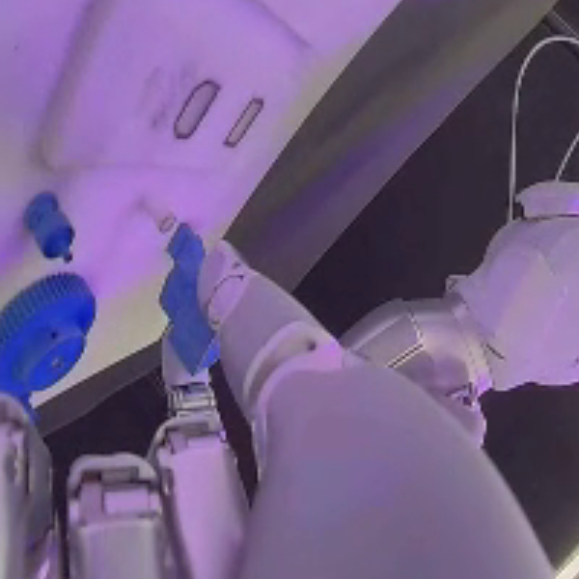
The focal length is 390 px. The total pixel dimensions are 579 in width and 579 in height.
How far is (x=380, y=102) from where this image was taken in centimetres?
33.0

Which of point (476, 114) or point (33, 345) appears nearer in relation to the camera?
point (33, 345)

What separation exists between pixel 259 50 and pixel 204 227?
11.9 cm

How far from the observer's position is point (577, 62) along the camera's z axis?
54.8cm

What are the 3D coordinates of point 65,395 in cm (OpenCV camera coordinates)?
(-16.9, 5.6, 26.0)

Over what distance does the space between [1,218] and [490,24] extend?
1.425ft

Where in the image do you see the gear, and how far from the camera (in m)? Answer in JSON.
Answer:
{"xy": [44, 328], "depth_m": 0.156}

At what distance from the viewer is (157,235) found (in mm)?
217

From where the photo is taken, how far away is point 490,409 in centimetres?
92.5

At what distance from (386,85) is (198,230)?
0.585ft

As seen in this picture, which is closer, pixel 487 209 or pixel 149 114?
pixel 149 114

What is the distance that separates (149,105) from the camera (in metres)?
0.132

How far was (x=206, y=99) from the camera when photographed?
0.154 m

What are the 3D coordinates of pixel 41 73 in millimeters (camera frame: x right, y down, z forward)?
(-68, -53, 95)

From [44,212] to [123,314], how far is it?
0.443 feet

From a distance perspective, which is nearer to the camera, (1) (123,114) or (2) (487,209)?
(1) (123,114)

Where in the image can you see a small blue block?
[186, 293]

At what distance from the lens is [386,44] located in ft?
0.810

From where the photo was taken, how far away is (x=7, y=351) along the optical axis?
14.3 centimetres
